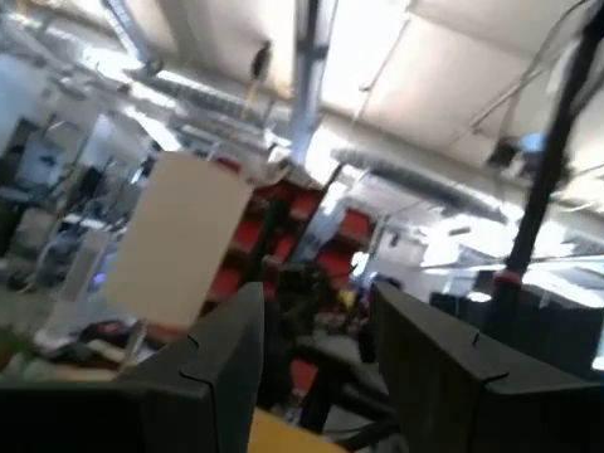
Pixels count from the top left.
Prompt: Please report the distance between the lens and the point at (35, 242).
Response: Around 404.4 cm.

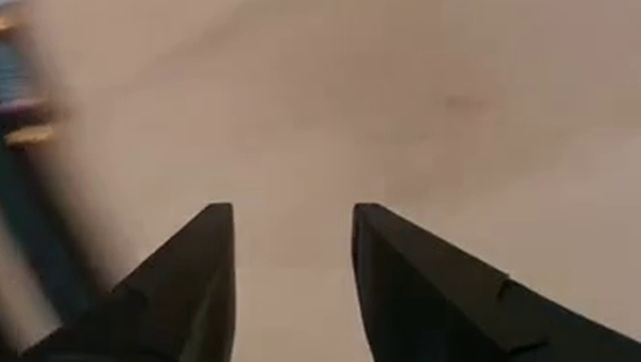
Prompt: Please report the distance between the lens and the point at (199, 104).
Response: Around 21.9 cm.

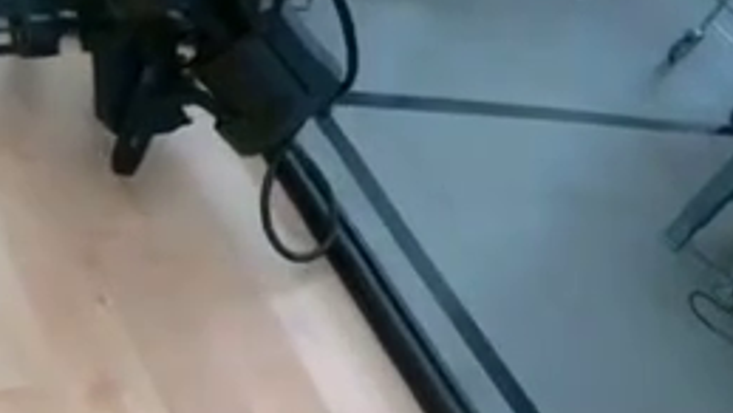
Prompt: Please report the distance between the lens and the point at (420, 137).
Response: Around 263.8 cm.

